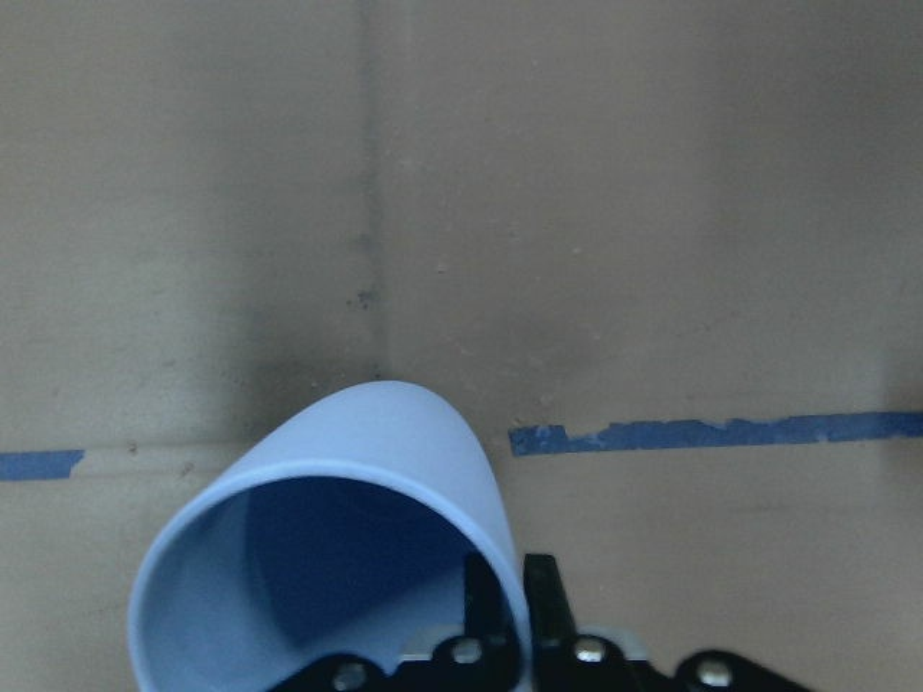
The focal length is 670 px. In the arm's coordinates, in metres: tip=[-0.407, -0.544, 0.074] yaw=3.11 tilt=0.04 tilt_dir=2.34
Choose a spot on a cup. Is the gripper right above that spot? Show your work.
Cup: pixel (325, 547)
Spot straight below the gripper: (493, 482)
Error right in the image ≈ -0.054 m
Error up in the image ≈ -0.009 m
Image right, in the arm's axes = (cos(yaw), sin(yaw)) = (cos(3.11), sin(3.11)) = (-1.000, 0.032)
Image up, in the arm's axes = (-sin(yaw), cos(yaw)) = (-0.032, -1.000)
Move = error right * image right + error up * image up = -0.054 * (-1.000, 0.032) + (-0.009) * (-0.032, -1.000) = (0.054, 0.007) m
New position = tip + move = (-0.407, -0.544) + (0.054, 0.007) = (-0.353, -0.537) m
Length of the move = sqrt(0.054^2 + 0.007^2) = 0.054 m
Lined up (within 0.02 m)? 0.054 >= 0.02, so no
